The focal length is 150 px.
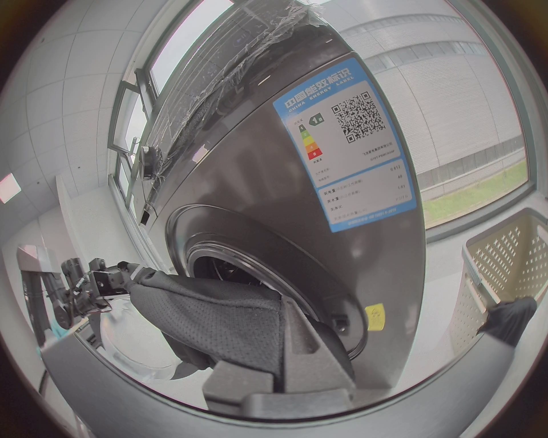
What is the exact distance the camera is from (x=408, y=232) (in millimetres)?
85

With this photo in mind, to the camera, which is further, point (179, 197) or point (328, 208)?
point (179, 197)

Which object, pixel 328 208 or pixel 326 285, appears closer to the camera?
pixel 328 208

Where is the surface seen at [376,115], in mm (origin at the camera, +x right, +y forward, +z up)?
(62, 68, 63)

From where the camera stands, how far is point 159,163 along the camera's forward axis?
17.1 centimetres

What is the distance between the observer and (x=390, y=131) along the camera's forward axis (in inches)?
2.69

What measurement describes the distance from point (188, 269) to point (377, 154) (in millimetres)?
379

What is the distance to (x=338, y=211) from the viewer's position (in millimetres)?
104

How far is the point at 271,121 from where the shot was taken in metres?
0.097

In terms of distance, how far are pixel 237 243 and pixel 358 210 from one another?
145 mm

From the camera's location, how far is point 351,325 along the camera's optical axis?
0.149 m

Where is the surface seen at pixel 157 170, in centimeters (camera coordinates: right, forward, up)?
(-17.5, 18.0, 7.2)

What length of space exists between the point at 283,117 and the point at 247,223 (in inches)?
4.14

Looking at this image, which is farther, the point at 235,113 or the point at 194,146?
the point at 194,146

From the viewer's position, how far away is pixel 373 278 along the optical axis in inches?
4.38

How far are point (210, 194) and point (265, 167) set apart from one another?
0.078m

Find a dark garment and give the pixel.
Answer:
(507, 319)

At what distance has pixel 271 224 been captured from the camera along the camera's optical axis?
0.138m
